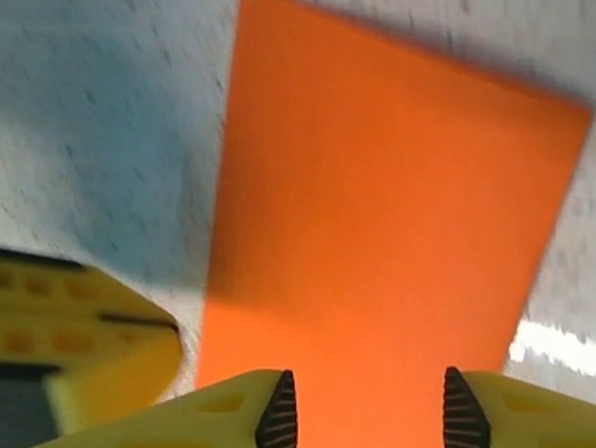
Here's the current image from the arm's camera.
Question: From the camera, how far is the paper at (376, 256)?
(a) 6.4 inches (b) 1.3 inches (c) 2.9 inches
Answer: a

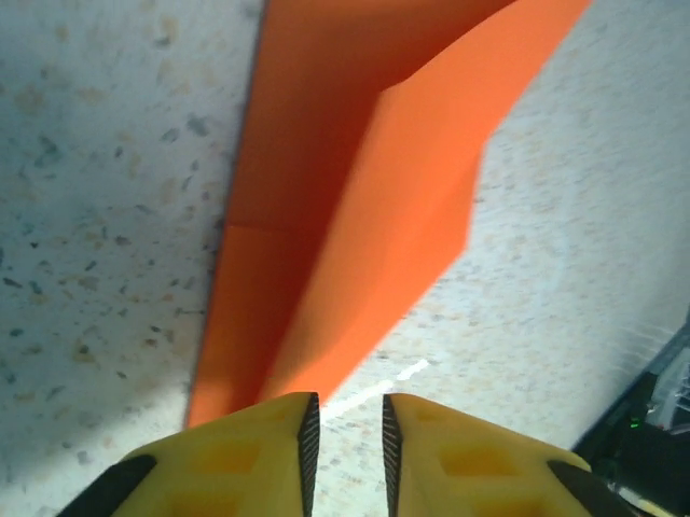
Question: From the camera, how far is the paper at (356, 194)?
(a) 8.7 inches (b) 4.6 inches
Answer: b

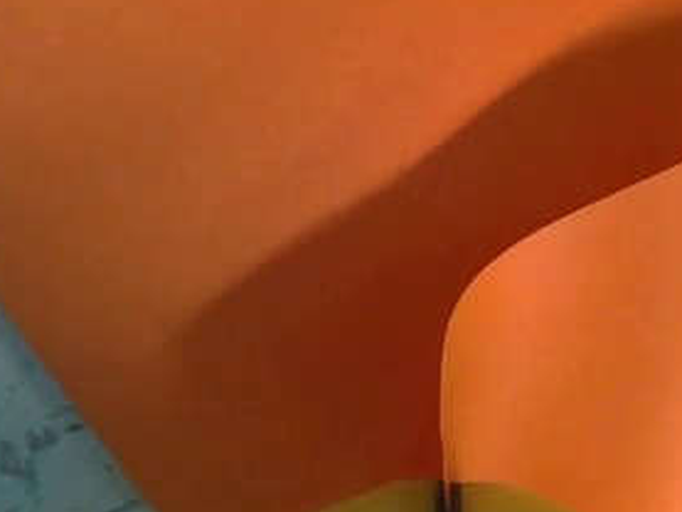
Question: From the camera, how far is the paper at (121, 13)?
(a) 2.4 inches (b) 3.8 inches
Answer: b

